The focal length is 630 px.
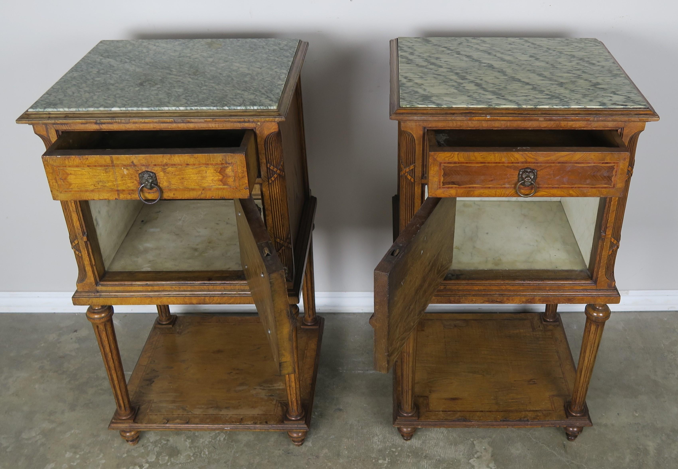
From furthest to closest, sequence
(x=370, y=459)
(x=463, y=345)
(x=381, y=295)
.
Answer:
(x=463, y=345) > (x=370, y=459) > (x=381, y=295)

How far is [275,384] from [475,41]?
1232mm

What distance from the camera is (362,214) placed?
226 centimetres

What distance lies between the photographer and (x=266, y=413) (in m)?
1.97

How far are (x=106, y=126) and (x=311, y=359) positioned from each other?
3.60 feet

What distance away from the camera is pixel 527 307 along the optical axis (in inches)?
96.3

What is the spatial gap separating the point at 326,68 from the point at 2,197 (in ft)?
4.15

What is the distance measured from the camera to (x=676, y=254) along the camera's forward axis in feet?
7.57

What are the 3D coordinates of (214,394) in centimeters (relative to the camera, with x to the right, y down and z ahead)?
(-40, 52, 206)

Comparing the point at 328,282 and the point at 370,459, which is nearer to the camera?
the point at 370,459

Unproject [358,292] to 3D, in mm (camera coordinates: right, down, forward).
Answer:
(76, 225, 2453)

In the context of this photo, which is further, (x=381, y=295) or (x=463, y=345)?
(x=463, y=345)

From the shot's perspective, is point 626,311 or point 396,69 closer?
point 396,69

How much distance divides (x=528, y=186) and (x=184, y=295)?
911 millimetres

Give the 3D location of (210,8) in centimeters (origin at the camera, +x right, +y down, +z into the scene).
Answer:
(-38, -68, 189)

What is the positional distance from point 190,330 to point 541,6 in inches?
63.6

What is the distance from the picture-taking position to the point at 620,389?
2.10 m

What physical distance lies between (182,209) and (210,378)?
582 mm

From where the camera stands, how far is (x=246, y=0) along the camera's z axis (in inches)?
73.9

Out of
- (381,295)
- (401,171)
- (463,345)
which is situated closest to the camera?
(381,295)

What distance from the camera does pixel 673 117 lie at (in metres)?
2.00

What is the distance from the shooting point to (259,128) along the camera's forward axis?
4.68ft

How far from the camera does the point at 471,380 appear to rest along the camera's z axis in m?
2.07
